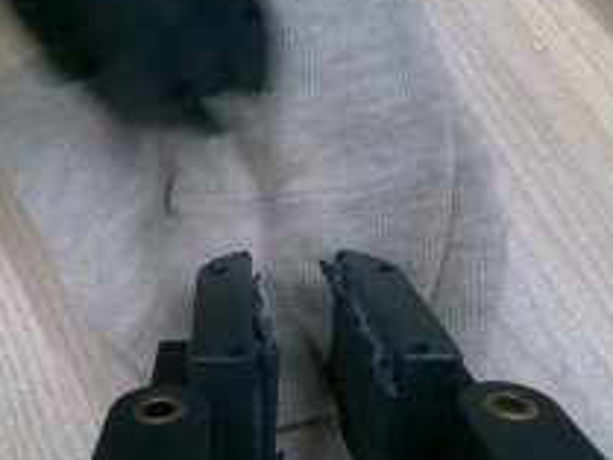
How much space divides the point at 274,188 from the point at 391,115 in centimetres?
2.7

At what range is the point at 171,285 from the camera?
10.6 cm

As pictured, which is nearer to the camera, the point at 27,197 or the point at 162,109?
the point at 162,109

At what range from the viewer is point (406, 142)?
0.408ft

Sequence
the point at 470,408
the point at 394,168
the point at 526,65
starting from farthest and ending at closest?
the point at 526,65 > the point at 394,168 > the point at 470,408

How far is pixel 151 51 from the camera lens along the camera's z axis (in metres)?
0.08

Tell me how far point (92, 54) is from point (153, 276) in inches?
1.58

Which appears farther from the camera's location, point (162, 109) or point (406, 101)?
point (406, 101)

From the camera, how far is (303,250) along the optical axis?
0.11m

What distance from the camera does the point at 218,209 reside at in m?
0.12

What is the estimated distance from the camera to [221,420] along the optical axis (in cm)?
6.4

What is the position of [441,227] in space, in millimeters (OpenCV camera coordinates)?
(24, 0, 120)

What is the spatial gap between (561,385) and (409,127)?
0.06 meters

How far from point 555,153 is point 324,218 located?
5.8 centimetres

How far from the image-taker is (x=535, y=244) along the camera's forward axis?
130 mm

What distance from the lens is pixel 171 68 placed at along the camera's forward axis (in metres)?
0.09

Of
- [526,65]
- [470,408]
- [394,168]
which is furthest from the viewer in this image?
[526,65]

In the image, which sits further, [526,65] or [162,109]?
[526,65]

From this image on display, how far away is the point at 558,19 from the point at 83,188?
10.8cm

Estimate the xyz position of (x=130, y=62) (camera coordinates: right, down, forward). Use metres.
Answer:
(-0.023, -0.022, 0.083)

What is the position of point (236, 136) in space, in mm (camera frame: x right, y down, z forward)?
(-14, -18, 123)

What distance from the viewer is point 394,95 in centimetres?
12.8

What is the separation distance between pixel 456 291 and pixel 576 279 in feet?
0.08
